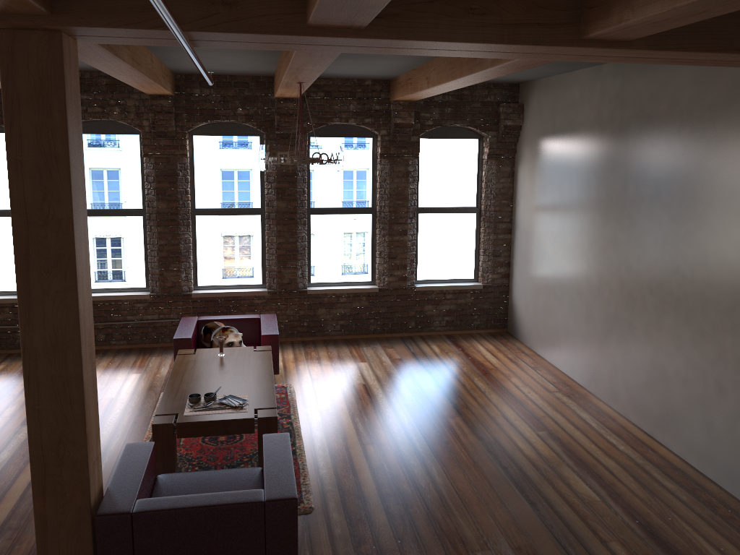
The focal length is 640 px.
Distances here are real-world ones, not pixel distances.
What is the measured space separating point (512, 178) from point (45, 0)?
6724 mm

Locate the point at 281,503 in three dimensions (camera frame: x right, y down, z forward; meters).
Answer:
(-0.49, 1.42, 3.56)

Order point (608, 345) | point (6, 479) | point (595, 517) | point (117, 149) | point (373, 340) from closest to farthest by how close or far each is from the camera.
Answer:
point (595, 517)
point (6, 479)
point (608, 345)
point (117, 149)
point (373, 340)

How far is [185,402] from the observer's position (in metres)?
5.00

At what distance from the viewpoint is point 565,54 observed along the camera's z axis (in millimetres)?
3730

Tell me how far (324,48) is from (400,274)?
526 cm

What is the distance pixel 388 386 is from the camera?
6.87m

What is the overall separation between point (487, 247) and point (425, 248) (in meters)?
0.86

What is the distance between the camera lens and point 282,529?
3584mm

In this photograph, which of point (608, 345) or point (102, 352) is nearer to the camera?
point (608, 345)

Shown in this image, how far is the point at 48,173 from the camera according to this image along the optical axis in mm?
3190

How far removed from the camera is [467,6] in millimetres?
3312

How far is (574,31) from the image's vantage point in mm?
3434

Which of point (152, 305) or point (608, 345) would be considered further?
point (152, 305)

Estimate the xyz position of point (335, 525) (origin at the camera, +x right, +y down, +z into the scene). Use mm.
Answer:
(-233, 1884, 4341)

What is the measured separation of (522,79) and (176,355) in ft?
16.9

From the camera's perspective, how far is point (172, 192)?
7.92m

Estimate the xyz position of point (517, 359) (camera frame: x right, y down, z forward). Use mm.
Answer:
(1795, 1362, 7815)

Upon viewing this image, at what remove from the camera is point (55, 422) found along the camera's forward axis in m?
3.38

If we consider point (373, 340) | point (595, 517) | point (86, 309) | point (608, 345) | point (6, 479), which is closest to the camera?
point (86, 309)

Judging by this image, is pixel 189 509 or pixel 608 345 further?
pixel 608 345

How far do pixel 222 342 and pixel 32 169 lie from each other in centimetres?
321

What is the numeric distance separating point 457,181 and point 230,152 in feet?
9.99
